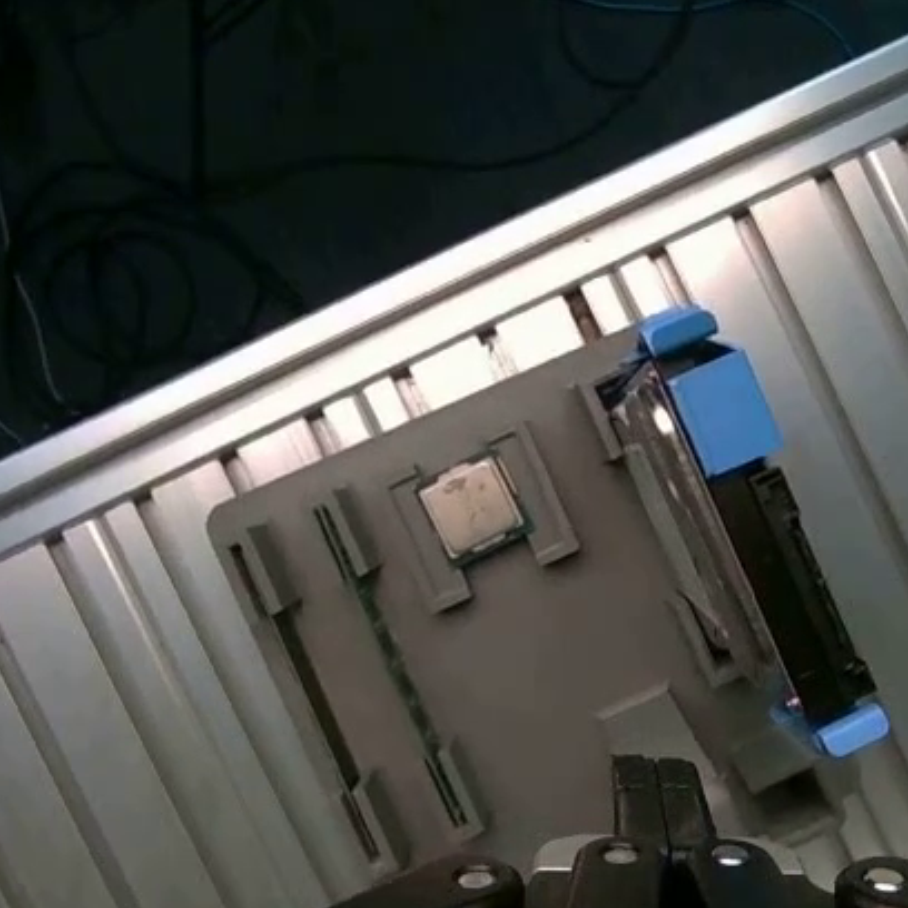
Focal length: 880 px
The true width of the processor chip is 0.03 metres.
The z-distance from the camera to the processor chip is 0.35 metres.
